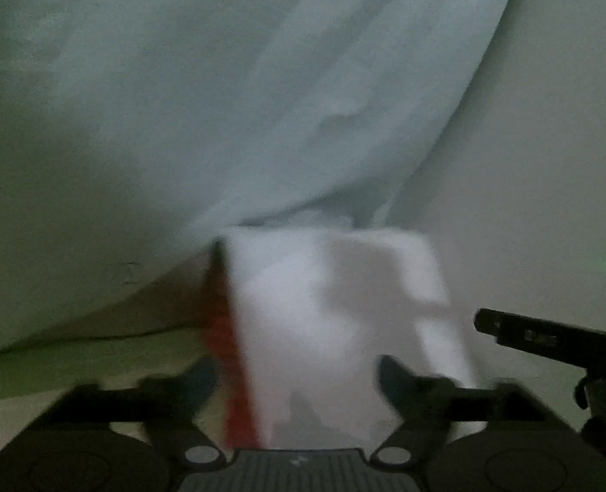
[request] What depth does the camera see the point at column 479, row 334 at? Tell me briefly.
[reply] That's 31.9 cm.
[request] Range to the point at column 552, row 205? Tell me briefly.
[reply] About 24.8 cm from the camera.
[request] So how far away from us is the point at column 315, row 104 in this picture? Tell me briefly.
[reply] That's 26.9 cm.
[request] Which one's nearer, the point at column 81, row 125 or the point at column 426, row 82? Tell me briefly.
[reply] The point at column 81, row 125 is closer.
